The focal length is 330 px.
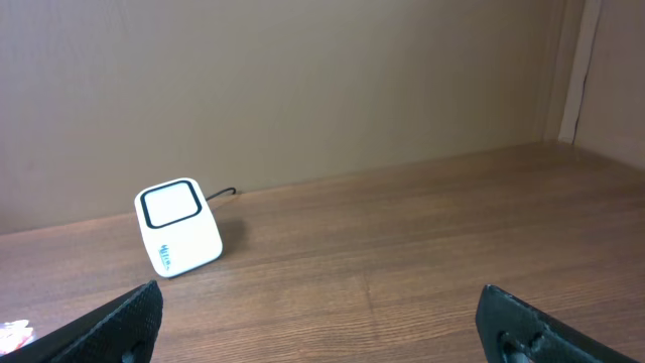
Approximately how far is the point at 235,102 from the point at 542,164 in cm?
55.9

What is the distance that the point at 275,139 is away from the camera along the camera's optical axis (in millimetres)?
611

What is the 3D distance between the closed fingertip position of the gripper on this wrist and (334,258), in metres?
0.331

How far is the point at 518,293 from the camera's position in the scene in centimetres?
32.9

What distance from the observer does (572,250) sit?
374mm

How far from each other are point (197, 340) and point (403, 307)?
0.697 ft

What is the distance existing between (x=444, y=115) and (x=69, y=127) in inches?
26.80

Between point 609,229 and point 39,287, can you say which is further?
point 39,287

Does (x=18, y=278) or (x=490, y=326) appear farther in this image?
(x=18, y=278)

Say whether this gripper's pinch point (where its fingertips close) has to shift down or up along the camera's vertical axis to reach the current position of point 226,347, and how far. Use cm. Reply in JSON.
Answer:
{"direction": "down", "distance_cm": 12.7}

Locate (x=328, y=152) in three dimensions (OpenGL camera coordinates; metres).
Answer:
(0.017, 0.054, -0.635)

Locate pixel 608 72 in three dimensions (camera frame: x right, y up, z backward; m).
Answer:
(0.501, 0.189, -0.562)

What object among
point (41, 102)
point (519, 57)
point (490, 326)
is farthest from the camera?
point (519, 57)

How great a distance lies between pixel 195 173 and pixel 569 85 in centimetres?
74.5

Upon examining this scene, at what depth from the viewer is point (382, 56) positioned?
1.881 ft

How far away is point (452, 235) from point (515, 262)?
81 millimetres

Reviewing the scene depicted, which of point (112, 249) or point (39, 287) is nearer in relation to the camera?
point (39, 287)

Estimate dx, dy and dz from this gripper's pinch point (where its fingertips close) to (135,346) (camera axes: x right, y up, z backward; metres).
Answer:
(-0.047, -0.007, 0.012)

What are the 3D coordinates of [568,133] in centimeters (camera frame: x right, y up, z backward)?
(50.3, 9.5, -65.2)

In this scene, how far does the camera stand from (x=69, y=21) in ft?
1.631

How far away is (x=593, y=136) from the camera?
0.605 meters

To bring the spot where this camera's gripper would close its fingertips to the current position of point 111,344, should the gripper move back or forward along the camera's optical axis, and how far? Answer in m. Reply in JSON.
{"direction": "back", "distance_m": 0.022}

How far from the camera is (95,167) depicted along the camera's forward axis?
594 millimetres

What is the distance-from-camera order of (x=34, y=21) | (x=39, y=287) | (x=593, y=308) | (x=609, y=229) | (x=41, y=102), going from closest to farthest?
(x=593, y=308), (x=609, y=229), (x=39, y=287), (x=34, y=21), (x=41, y=102)

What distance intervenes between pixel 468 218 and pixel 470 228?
0.080ft

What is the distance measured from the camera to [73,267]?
48.1 cm

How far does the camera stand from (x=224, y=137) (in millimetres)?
600
